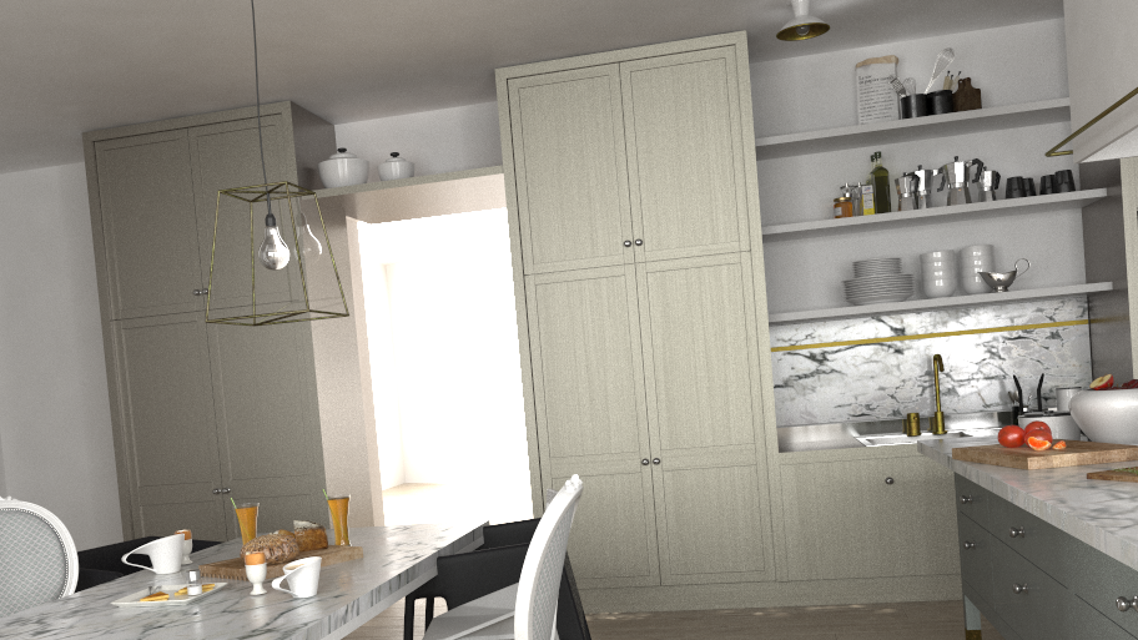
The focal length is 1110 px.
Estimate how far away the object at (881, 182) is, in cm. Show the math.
Opposite edges: (875, 151), (884, 213)
Physical size ≈ 26.8 cm
Size in pixels = √((884 - 875)² + (213 - 151)²) = 63 px
Distance = focal length × physical size / size in pixels = 1110 × 26.8 / 63 = 472.2 cm
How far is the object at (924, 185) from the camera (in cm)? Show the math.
Opposite edges: (900, 184), (947, 184)
Physical size ≈ 20.2 cm
Size in pixels = 947 - 900 = 47 px
Distance = focal length × physical size / size in pixels = 1110 × 20.2 / 47 = 477.1 cm
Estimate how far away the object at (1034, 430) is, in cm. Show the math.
Opposite edges: (998, 433), (1053, 439)
Physical size ≈ 13.9 cm
Size in pixels = √((1053 - 998)² + (439 - 433)²) = 55 px
Distance = focal length × physical size / size in pixels = 1110 × 13.9 / 55 = 280.5 cm
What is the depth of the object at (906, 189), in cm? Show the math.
Opposite edges: (906, 172), (910, 210)
Physical size ≈ 15.8 cm
Size in pixels = √((910 - 906)² + (210 - 172)²) = 38 px
Distance = focal length × physical size / size in pixels = 1110 × 15.8 / 38 = 461.5 cm
